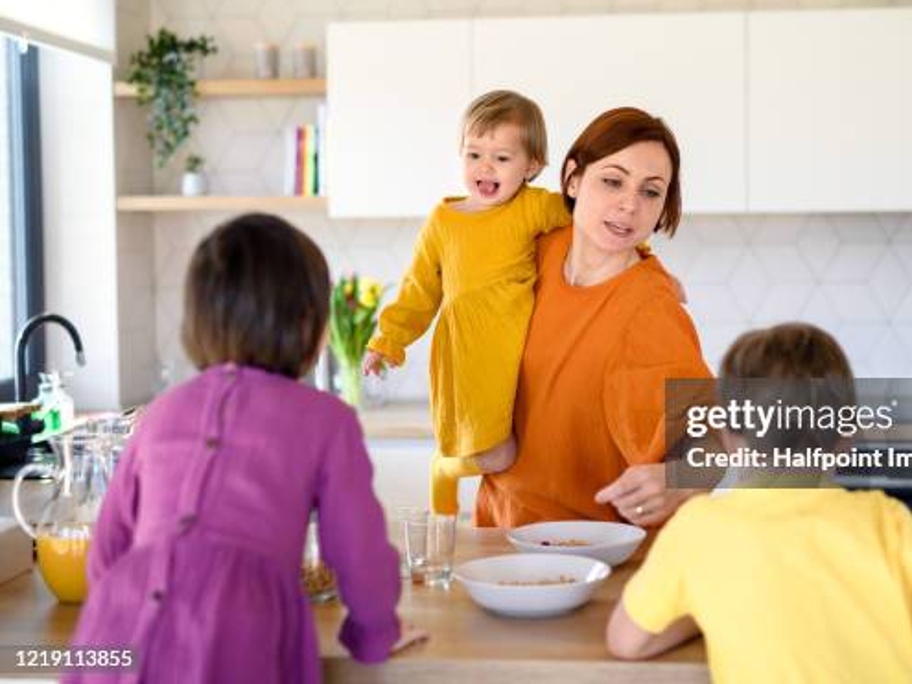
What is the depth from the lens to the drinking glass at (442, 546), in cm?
186.5
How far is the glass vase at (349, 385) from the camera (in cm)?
405.1
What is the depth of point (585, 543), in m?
2.021
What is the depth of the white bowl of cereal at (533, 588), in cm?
178.2
